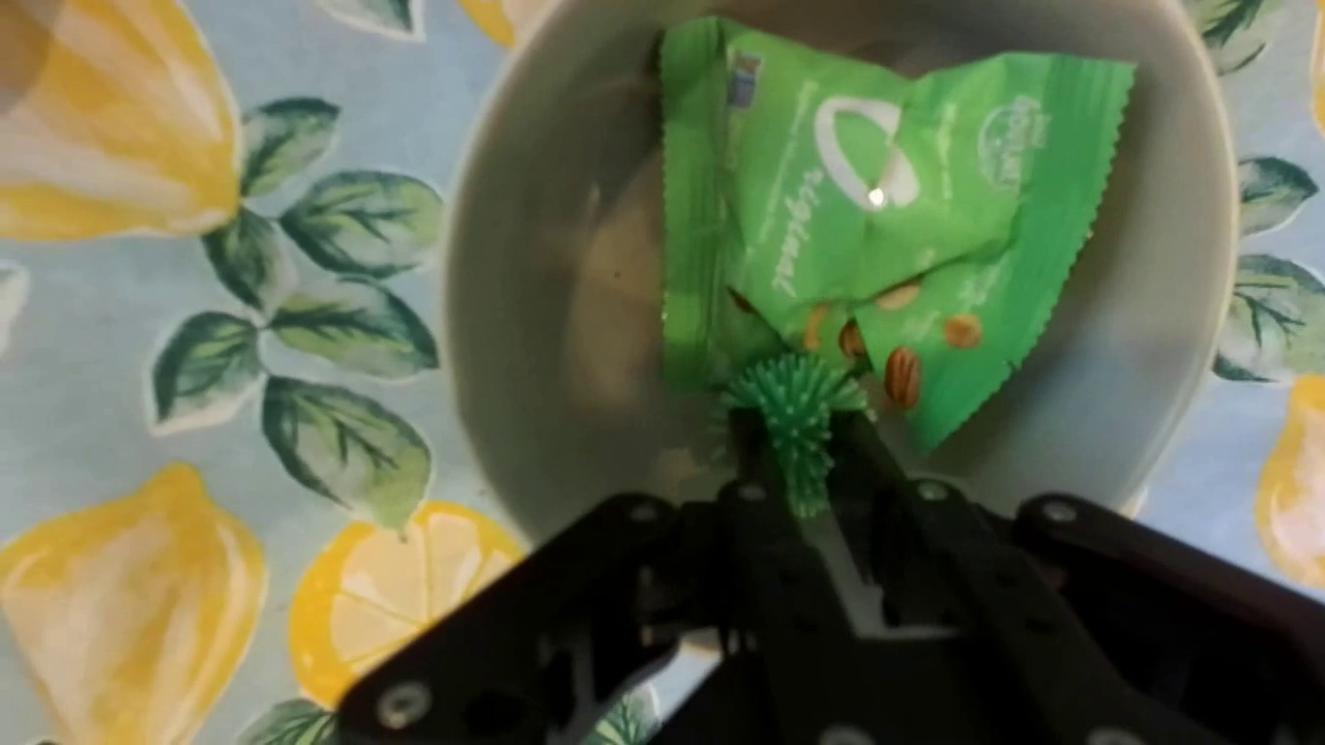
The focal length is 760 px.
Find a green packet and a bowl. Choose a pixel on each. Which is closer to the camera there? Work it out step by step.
Green packet: pixel (881, 198), depth ≈ 15.2 cm
Bowl: pixel (582, 433), depth ≈ 17.4 cm
Comparison: 15.2 < 17.4
Answer: green packet
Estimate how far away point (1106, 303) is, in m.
0.158
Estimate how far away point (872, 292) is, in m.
0.160
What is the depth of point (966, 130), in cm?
14.8
